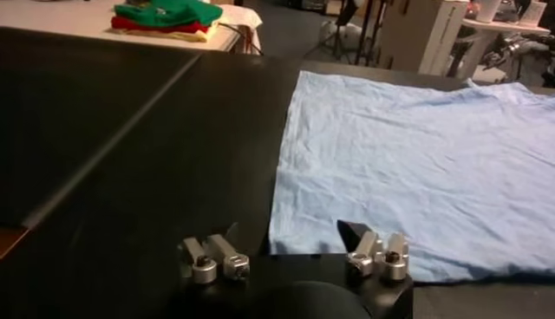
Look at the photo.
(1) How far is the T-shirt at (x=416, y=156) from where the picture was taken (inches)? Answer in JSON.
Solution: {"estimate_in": 14.4}
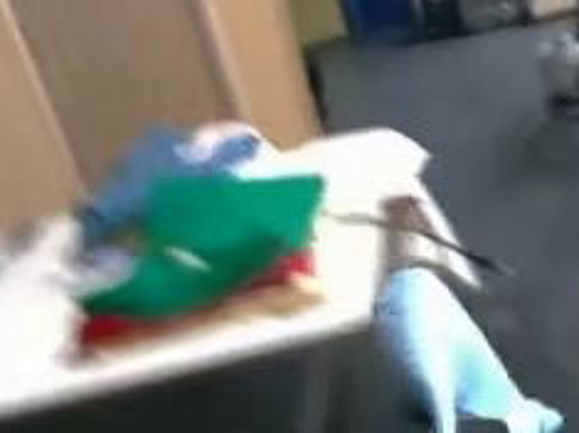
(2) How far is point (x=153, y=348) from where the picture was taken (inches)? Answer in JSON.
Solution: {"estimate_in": 28.4}
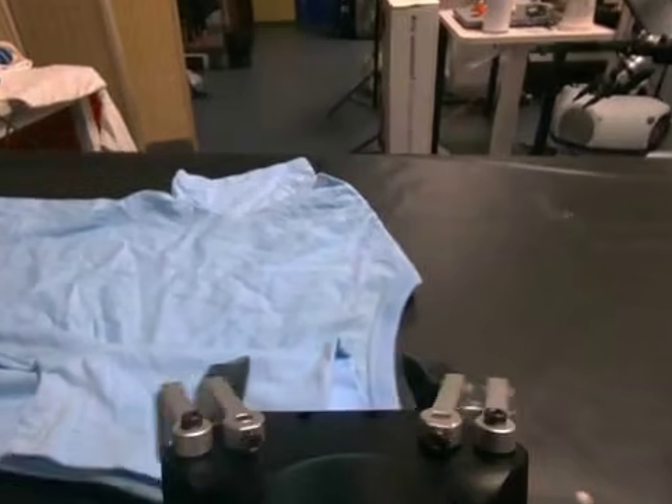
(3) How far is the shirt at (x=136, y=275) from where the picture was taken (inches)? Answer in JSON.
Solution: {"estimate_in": 14.4}
